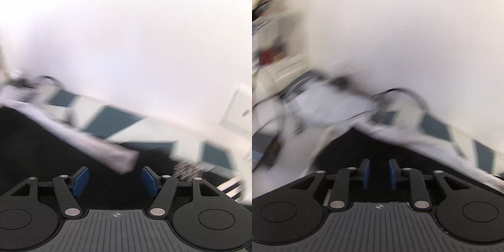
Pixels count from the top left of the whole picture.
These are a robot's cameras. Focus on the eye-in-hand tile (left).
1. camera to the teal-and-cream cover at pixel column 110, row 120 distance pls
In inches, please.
about 13.8 inches
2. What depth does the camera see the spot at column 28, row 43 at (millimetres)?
about 372 millimetres
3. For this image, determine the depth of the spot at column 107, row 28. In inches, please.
about 10.8 inches
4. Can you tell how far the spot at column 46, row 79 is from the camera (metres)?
about 0.445 metres
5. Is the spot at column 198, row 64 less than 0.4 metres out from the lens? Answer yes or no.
yes
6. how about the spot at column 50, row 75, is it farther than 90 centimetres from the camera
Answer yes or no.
no
